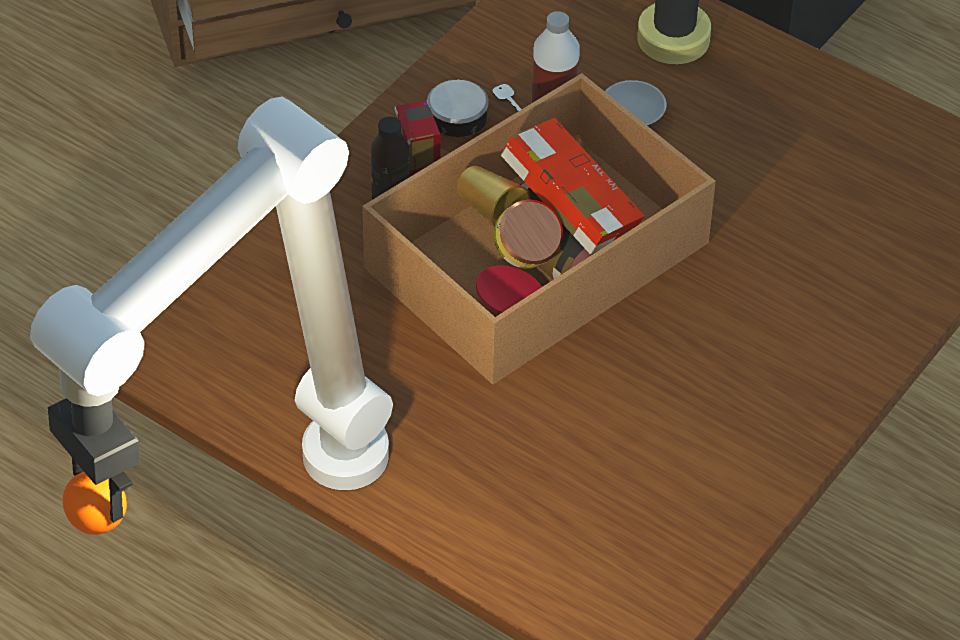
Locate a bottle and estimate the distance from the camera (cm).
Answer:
(388,157), 373.4 cm

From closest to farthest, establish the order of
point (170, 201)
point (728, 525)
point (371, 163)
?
1. point (728, 525)
2. point (371, 163)
3. point (170, 201)

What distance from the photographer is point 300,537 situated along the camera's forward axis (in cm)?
438.7

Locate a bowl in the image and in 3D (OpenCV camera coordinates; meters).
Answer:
(639, 99), at (0.222, -0.307, 3.951)

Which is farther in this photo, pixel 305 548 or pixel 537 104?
pixel 305 548

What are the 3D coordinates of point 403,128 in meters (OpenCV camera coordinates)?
(-0.102, -0.255, 3.789)

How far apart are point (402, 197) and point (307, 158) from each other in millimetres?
691

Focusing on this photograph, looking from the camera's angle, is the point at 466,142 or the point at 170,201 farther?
the point at 170,201

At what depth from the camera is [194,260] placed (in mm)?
2990

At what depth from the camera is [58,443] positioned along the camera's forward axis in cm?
450.0

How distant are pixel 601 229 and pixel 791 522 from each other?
450 mm

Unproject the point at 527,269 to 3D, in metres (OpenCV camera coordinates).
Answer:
(0.063, -0.067, 3.743)

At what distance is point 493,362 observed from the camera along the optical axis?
358.5cm

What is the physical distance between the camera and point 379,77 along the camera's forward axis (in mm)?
5048

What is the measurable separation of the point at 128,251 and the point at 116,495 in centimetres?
169.9

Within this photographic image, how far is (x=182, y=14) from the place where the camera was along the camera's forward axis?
4.967m

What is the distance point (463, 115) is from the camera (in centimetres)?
388.3

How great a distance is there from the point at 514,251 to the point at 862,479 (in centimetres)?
108.0

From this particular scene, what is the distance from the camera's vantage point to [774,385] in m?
3.625
